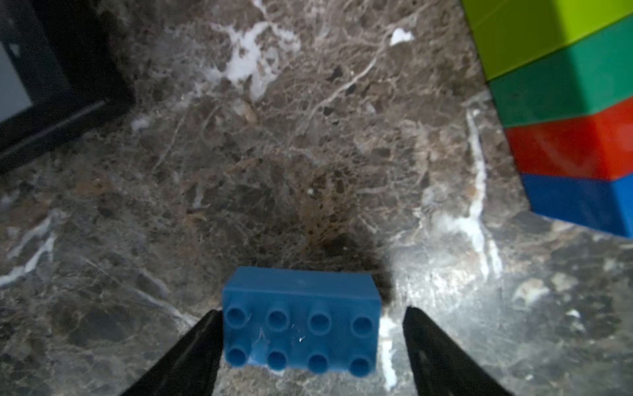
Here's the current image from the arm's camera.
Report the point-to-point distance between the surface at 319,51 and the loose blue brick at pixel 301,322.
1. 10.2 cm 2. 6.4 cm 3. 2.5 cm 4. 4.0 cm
1
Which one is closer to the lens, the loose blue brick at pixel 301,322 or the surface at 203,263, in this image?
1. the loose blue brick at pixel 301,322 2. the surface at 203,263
1
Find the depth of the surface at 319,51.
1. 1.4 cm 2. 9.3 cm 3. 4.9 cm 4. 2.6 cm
2
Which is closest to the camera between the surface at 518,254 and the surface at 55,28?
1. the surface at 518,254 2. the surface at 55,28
2
